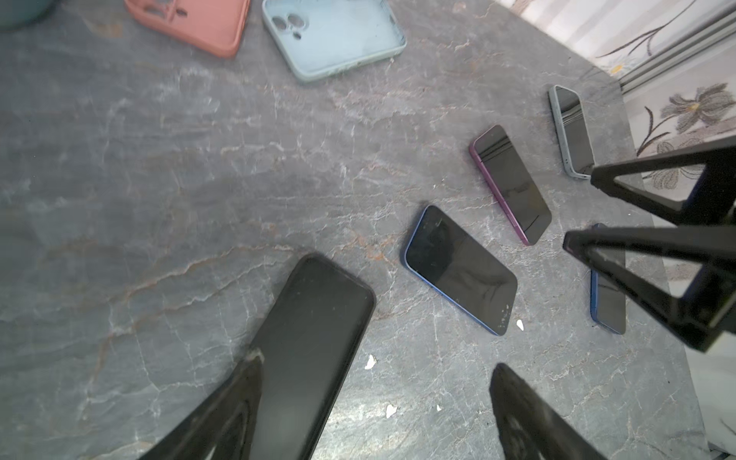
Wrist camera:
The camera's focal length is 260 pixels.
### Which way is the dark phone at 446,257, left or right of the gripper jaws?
right

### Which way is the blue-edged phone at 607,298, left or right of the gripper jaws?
right

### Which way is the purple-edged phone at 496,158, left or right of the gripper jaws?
right

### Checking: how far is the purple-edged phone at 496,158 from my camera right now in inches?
12.9

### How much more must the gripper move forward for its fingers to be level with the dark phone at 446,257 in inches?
6.3

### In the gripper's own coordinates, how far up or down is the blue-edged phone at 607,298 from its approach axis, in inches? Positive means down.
6.5

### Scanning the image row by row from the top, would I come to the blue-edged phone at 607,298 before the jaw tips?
yes

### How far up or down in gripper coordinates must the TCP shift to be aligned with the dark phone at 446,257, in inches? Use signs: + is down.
2.2

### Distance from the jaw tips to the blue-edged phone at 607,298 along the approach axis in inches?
8.8

